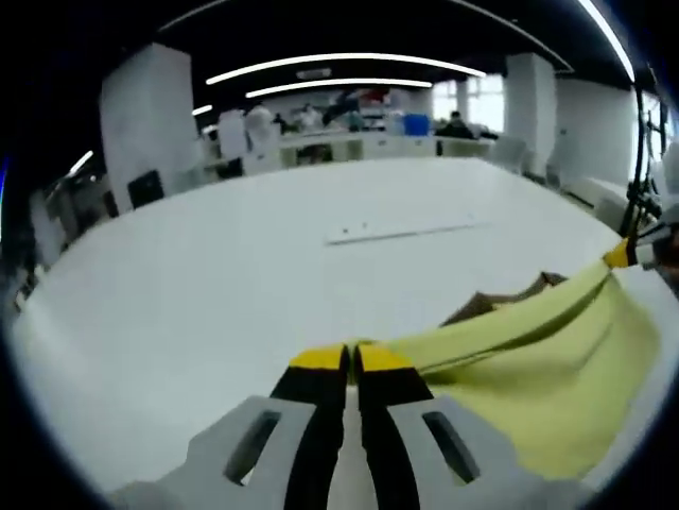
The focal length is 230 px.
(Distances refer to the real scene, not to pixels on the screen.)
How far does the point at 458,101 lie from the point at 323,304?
638.8 centimetres

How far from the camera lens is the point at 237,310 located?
20.9cm

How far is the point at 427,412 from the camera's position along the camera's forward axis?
56 mm

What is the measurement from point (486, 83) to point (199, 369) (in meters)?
5.95

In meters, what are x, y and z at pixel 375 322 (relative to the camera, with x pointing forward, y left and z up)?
(0.189, -0.024, -0.064)

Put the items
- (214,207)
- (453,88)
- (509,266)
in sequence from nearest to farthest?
(509,266), (214,207), (453,88)

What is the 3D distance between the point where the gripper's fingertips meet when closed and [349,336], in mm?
59

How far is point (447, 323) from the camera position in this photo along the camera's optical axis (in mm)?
174

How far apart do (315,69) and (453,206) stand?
6.07 meters

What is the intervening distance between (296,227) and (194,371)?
26.6 centimetres

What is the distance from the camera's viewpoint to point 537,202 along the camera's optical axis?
419 mm

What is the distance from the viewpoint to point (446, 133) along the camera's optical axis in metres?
2.18

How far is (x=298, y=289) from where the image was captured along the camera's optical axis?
23.5 centimetres

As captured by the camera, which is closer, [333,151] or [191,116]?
[191,116]

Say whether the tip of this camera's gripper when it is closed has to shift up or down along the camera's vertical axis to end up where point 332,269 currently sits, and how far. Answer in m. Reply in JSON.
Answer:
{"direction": "up", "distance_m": 0.027}

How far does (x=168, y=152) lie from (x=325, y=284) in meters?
2.74

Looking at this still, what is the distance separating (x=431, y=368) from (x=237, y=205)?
21.12 inches

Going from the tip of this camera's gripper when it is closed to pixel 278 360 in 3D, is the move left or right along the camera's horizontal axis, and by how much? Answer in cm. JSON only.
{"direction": "left", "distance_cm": 5.3}

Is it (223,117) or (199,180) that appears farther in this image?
(199,180)

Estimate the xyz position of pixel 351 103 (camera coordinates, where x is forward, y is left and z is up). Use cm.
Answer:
(503.0, -10.9, 381.1)

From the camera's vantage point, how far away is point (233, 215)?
0.45 metres

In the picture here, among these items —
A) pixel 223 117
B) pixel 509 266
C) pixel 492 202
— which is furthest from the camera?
pixel 223 117

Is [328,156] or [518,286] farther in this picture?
[328,156]

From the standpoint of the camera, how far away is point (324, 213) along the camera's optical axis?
1.334 feet

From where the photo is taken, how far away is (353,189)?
51.2cm

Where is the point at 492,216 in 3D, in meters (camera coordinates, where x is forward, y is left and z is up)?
(0.355, -0.271, 0.062)

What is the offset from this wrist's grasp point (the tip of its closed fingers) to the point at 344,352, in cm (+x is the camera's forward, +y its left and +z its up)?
(-1.8, -0.1, -0.2)
